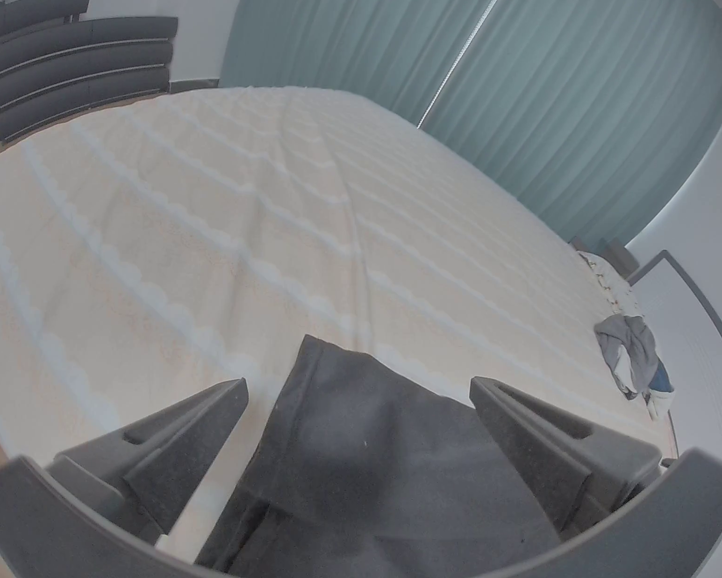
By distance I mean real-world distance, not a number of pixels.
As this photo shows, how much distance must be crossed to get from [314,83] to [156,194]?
1802 millimetres

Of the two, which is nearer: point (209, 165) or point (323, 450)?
point (323, 450)

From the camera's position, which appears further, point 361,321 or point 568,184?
point 568,184

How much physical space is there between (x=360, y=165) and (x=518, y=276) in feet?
1.24

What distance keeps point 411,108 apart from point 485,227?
4.109ft

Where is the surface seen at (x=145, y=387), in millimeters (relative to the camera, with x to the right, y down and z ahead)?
(-126, 61, 108)

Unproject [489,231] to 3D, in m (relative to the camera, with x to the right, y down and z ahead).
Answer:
(0.293, -0.126, 0.502)

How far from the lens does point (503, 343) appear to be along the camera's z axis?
28.6 cm

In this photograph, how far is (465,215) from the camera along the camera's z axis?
1.606 ft

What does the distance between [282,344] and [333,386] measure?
4.7cm

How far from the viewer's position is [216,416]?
73 millimetres

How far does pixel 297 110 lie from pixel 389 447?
0.64 meters

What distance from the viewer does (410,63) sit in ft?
3.62

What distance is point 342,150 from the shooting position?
0.42 metres

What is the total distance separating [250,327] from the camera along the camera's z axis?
0.16 meters

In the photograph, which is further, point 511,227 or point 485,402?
point 511,227

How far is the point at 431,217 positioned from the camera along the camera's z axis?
1.319 ft

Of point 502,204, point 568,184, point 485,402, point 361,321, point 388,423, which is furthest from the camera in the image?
point 568,184

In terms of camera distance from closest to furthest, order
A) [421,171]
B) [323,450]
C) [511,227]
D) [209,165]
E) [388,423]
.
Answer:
[323,450]
[388,423]
[209,165]
[421,171]
[511,227]

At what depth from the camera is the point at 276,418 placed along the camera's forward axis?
0.446 feet

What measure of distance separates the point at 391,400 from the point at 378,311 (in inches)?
3.28

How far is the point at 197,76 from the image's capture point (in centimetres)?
129.1

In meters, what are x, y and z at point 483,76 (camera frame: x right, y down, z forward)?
(0.738, -1.229, 1.013)
